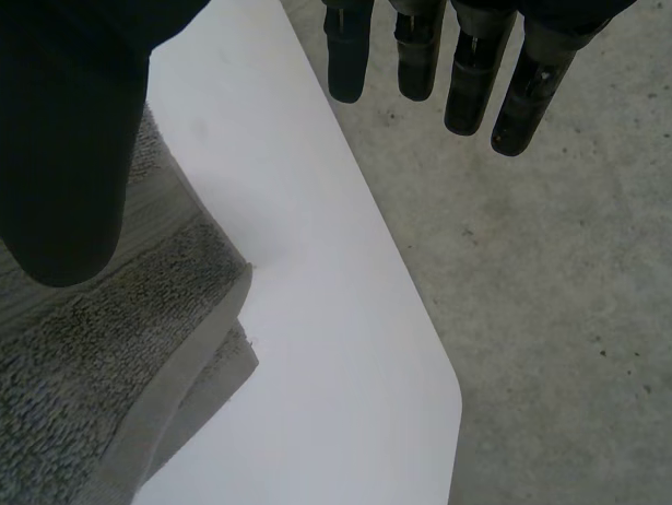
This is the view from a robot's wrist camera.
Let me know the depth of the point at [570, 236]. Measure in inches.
22.9 in
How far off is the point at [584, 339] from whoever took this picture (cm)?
60.9 cm
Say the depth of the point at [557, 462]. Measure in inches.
26.3 in
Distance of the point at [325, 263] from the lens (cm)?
43.4 cm
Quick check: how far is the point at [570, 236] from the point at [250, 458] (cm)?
51.1 cm
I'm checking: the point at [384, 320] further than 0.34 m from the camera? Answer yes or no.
yes
